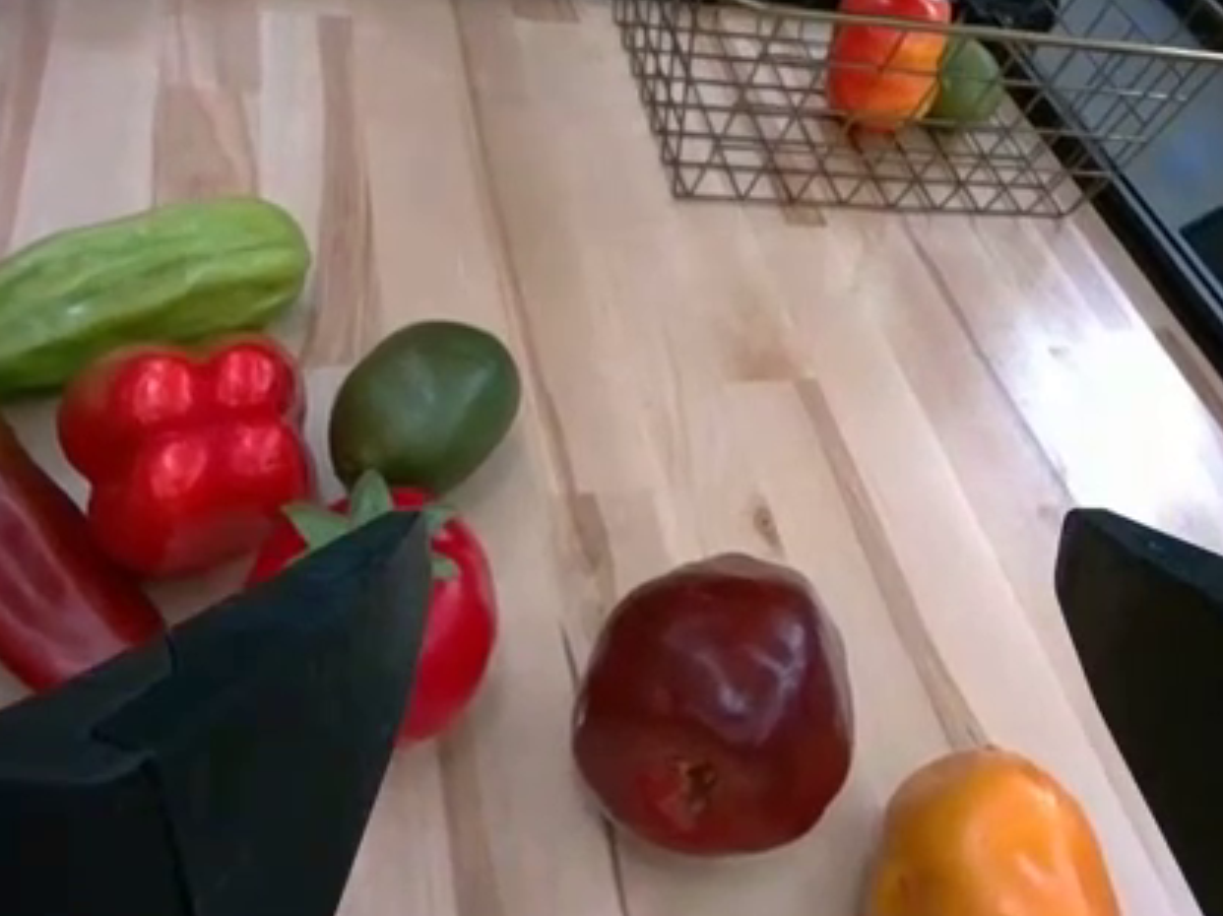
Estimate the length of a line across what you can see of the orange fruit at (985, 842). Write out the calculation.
Real size ≈ 5.6 cm
Edges: (878, 842), (1097, 842)
Apparent size = 1097 - 878 = 219 px
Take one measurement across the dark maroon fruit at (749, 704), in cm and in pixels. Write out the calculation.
Real size ≈ 7.3 cm
Edges: (577, 704), (852, 704)
Apparent size = 852 - 577 = 275 px
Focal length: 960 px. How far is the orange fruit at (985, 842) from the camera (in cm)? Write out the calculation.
Depth = focal length · real size / apparent size = 960 · 5.6 / 219 = 24.5 cm
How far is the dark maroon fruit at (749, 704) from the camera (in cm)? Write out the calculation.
Depth = focal length · real size / apparent size = 960 · 7.3 / 275 = 25.5 cm
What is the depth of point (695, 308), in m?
0.42
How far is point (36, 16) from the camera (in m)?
0.44
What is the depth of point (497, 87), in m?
0.49
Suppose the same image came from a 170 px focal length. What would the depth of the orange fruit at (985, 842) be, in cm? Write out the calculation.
Depth = focal length · real size / apparent size = 170 · 5.6 / 219 = 4.3 cm
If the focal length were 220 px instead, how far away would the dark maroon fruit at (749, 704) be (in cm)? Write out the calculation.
Depth = focal length · real size / apparent size = 220 · 7.3 / 275 = 5.8 cm
